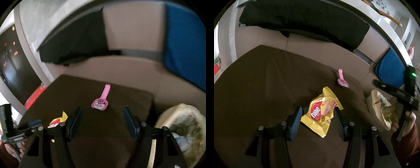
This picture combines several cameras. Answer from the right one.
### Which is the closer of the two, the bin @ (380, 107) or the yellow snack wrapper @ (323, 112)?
the yellow snack wrapper

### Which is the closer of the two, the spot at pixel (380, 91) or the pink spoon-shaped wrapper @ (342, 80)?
the pink spoon-shaped wrapper @ (342, 80)

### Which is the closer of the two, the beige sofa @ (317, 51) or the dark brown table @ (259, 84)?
the dark brown table

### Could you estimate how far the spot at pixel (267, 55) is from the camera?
257mm

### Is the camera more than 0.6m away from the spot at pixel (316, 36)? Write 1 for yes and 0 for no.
0

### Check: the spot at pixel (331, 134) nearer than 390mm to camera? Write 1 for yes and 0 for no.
1

